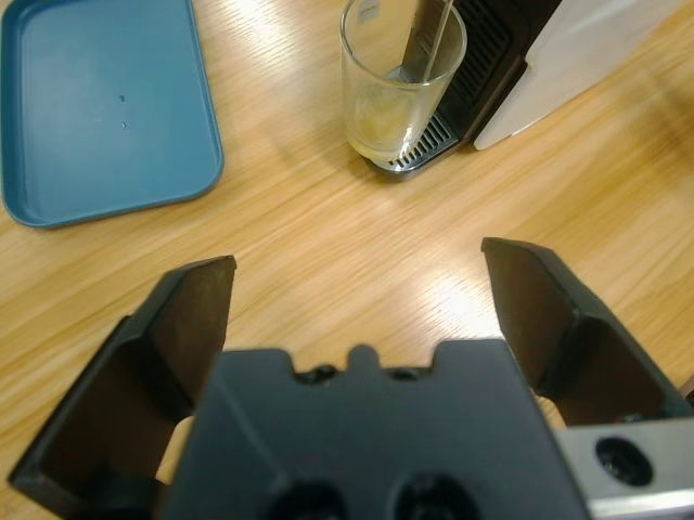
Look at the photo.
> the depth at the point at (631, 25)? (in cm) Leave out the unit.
20.8
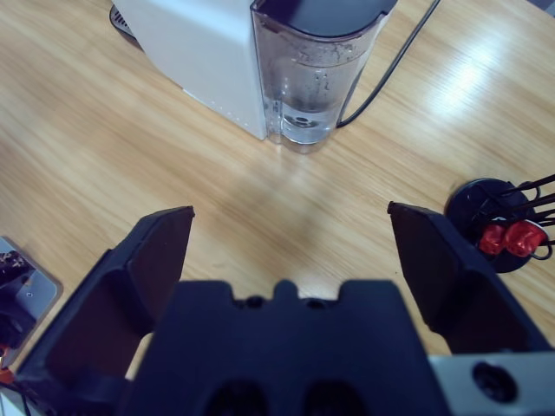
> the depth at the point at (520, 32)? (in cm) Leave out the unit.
35.2
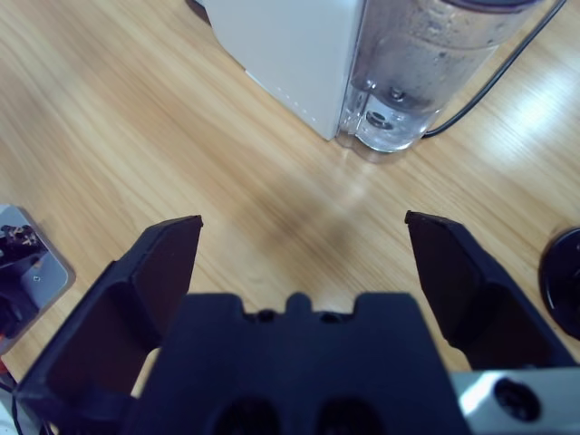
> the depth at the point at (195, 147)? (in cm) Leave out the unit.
28.3
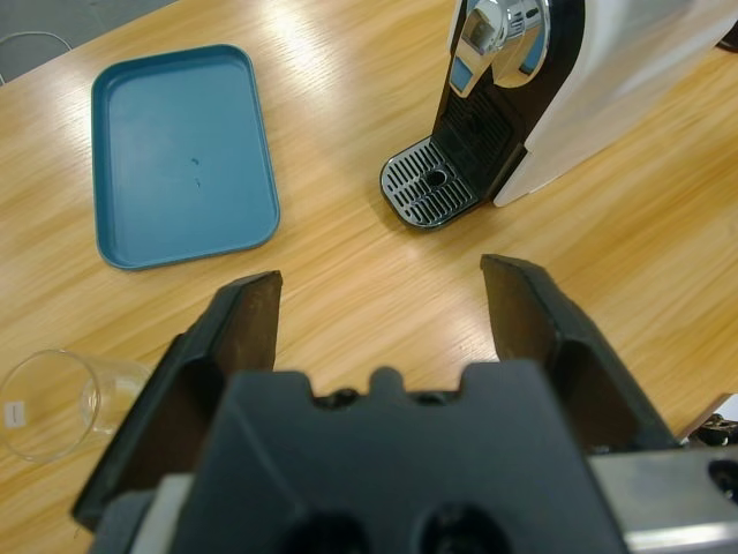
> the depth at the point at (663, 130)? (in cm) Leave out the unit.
37.5
